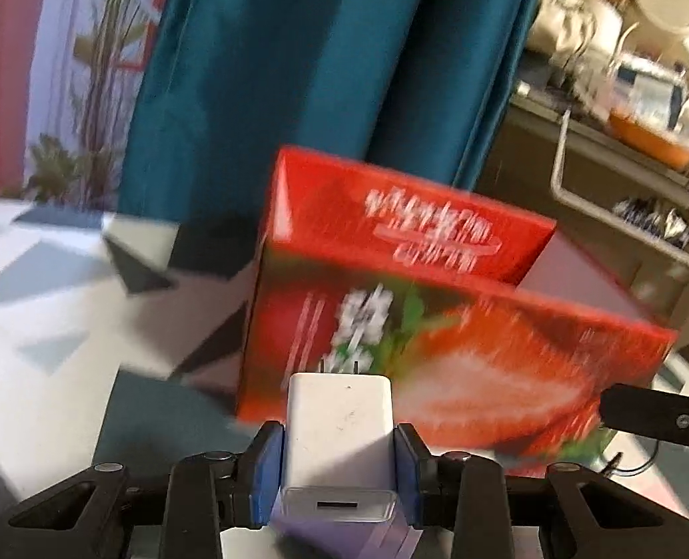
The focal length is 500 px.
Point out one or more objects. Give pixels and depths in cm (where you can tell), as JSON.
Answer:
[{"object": "wire basket", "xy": [665, 199]}, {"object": "open red strawberry box", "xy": [452, 346], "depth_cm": 29.1}, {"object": "purple case", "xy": [355, 552], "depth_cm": 22.3}, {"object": "white USB charger plug", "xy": [342, 432], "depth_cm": 14.8}, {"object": "teal curtain", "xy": [345, 33], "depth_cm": 44.3}]

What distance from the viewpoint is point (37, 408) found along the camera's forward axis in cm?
25.9

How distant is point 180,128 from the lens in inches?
19.33

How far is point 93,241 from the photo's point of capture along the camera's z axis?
0.464 meters

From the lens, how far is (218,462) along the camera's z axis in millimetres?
104

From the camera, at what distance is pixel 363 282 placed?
268mm

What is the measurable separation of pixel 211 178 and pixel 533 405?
0.404 metres

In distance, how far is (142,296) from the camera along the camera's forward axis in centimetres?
40.3

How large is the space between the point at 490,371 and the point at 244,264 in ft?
0.955

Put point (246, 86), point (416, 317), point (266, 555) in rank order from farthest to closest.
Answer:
point (246, 86) > point (416, 317) > point (266, 555)

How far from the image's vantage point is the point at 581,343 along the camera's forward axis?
0.300 metres

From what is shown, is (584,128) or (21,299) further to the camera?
(584,128)

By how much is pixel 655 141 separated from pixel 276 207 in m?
0.556

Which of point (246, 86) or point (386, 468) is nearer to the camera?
point (386, 468)

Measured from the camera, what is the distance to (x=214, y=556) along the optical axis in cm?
6.3

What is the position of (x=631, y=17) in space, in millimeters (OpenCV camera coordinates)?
(638, -598, 863)

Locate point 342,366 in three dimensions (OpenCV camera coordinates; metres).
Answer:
(-0.001, 0.051, 0.291)

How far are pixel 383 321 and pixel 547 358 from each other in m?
0.116
